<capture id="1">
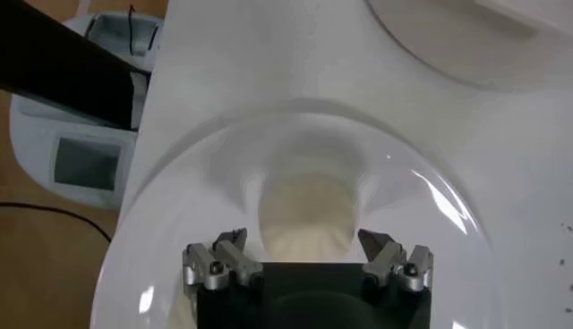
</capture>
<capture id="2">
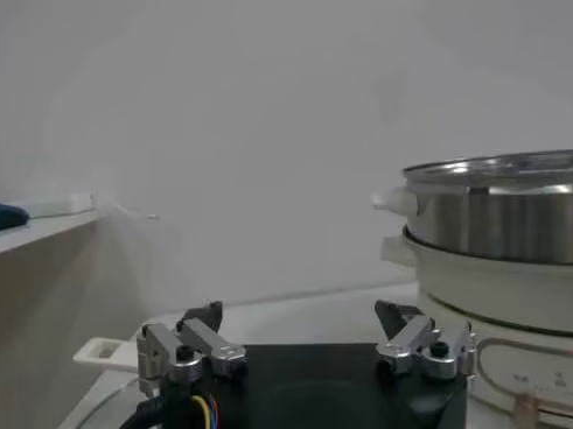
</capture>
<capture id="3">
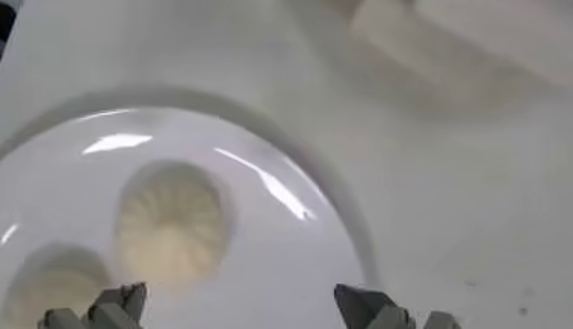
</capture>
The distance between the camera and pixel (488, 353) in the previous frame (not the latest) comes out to 33.9 cm.
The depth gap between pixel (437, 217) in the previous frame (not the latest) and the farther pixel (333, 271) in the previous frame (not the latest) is 33.8 cm.
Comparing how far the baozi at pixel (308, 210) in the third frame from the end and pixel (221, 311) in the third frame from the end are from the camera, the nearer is pixel (221, 311) in the third frame from the end.
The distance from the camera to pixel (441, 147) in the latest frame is 42.2 cm.
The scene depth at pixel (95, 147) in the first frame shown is 80.1 cm.
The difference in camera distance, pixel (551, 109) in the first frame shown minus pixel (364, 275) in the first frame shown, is 13.1 cm.
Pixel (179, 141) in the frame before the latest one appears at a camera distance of 64.7 cm.
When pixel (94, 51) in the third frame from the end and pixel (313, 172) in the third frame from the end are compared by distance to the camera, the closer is pixel (313, 172) in the third frame from the end.
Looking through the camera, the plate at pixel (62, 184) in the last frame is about 34.1 cm away.
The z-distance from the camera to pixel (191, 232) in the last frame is 36.1 cm.
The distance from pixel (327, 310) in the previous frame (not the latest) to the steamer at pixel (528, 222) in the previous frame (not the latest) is 39.0 cm.
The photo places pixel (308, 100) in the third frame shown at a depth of 40.8 cm.
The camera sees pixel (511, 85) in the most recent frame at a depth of 44.4 cm.
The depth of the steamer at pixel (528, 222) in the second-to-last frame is 29.9 cm.
